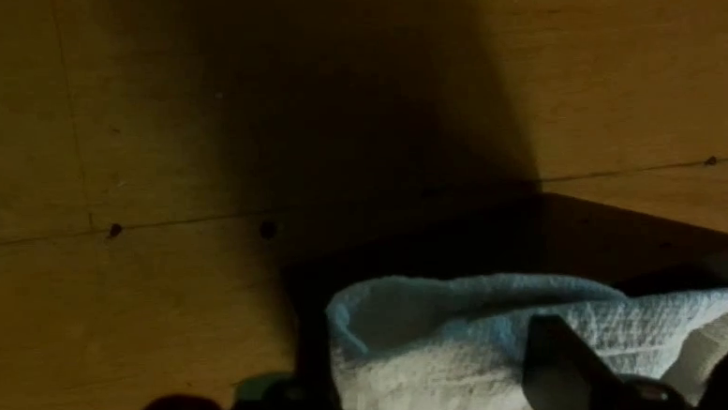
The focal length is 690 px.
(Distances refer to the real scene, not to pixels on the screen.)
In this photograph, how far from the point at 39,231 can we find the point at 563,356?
0.792 feet

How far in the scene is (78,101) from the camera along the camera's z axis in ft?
0.968

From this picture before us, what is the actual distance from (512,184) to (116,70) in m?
0.191

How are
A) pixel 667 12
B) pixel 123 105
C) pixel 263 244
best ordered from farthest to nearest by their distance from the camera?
1. pixel 667 12
2. pixel 263 244
3. pixel 123 105

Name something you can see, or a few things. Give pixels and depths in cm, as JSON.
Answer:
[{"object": "basket", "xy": [603, 234], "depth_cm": 26.2}]

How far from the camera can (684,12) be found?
13.62 inches

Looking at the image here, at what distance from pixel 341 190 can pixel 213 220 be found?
0.062 m

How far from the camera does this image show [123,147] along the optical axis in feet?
0.988

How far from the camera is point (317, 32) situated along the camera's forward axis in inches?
12.31

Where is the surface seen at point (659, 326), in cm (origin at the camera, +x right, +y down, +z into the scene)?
(8.1, 3.4, 19.4)

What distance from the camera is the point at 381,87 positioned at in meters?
0.322

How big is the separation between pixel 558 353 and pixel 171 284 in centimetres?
21.0

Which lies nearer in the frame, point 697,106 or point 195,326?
point 195,326

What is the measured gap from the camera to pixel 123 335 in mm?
311

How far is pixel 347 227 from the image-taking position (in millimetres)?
327

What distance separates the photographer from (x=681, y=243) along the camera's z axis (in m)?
0.233

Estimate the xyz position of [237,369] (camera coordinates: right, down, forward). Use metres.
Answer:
(-0.062, 0.080, 0.325)

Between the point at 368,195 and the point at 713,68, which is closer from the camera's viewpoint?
the point at 368,195
